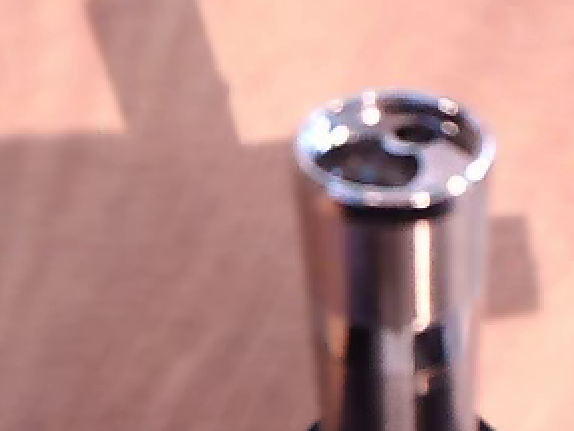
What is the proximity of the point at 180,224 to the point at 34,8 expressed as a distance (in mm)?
40

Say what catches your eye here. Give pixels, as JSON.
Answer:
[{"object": "metallic laser pointer", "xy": [393, 352]}]

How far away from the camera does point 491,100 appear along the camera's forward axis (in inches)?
6.38

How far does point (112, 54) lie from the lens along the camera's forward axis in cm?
14.9

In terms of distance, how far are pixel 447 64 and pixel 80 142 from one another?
0.064m

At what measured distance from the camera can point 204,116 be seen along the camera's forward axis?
15.2cm

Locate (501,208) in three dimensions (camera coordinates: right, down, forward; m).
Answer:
(0.040, -0.001, 0.164)

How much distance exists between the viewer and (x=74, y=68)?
0.484 ft

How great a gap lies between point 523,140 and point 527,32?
2.0 centimetres

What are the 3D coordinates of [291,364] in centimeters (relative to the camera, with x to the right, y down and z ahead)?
(0.1, 2.6, 15.8)

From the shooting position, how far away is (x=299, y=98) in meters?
0.155

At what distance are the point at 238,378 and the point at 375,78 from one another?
0.057 m

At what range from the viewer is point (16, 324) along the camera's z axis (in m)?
0.149

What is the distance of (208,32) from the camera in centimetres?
15.1

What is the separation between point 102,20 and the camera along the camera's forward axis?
0.485 feet
